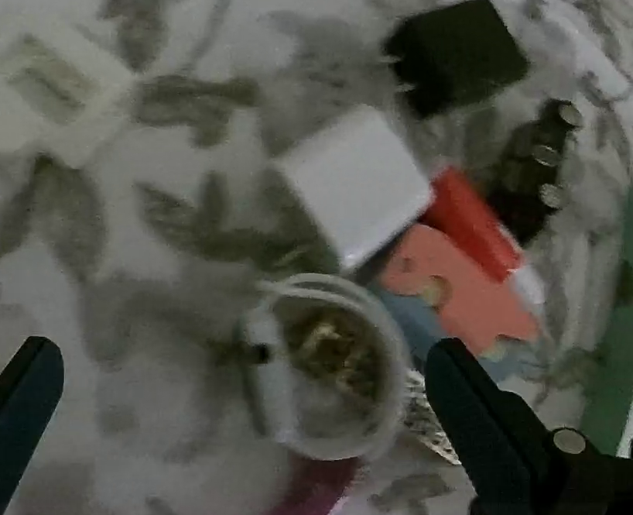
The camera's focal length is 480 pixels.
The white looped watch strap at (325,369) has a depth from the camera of 15 cm.
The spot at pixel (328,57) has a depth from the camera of 18 cm.
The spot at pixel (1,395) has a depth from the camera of 8 cm.
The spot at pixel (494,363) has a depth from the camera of 17 cm.
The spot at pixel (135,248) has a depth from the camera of 15 cm.
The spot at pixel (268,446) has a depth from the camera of 16 cm.
